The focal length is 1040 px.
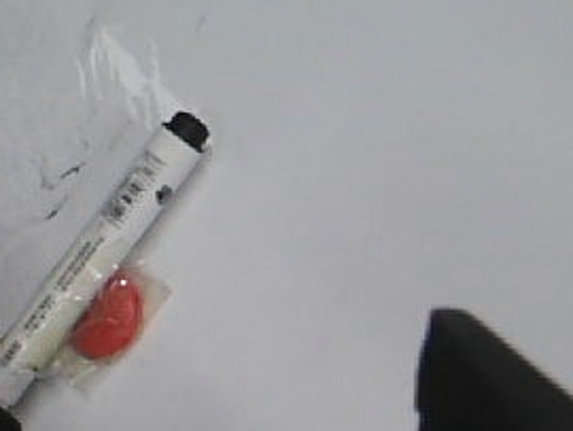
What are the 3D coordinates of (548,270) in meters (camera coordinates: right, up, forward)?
(0.070, -0.014, 0.291)

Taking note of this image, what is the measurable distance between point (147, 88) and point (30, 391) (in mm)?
109

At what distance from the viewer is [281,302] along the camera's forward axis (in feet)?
1.048

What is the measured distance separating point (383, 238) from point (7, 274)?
5.35 inches

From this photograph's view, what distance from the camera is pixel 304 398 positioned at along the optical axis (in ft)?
1.024

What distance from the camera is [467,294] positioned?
0.979 feet

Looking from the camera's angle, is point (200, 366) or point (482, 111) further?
point (200, 366)

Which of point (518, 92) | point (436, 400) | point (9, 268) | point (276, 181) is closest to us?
point (436, 400)

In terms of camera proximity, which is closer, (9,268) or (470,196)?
(470,196)

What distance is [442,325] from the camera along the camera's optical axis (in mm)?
113

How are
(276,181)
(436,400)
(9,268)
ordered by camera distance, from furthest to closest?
1. (9,268)
2. (276,181)
3. (436,400)

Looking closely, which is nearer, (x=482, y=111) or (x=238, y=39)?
(x=482, y=111)

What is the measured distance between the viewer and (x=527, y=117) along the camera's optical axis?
0.979 ft

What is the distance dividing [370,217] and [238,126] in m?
0.054

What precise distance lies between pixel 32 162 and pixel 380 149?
0.129m

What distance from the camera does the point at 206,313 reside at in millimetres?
328

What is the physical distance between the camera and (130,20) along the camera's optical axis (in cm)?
35.8

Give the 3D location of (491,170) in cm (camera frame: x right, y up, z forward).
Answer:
(5.7, 1.3, 30.0)

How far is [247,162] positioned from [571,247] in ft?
0.329

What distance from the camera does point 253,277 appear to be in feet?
1.062

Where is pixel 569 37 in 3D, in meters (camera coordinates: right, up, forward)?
(0.079, 0.050, 0.296)

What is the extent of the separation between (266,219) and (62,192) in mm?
79

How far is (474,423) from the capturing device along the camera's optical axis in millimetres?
100
